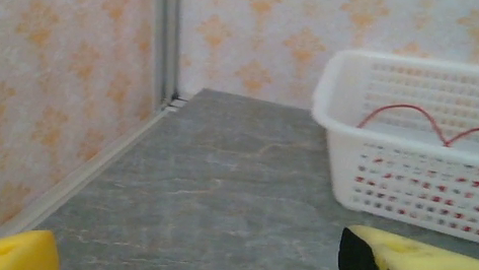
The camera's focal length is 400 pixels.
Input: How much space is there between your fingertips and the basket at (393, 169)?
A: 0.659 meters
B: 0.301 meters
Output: B
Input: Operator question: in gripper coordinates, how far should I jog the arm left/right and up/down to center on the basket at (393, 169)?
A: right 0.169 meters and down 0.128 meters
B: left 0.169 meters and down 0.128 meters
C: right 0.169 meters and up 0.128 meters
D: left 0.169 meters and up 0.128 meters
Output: A
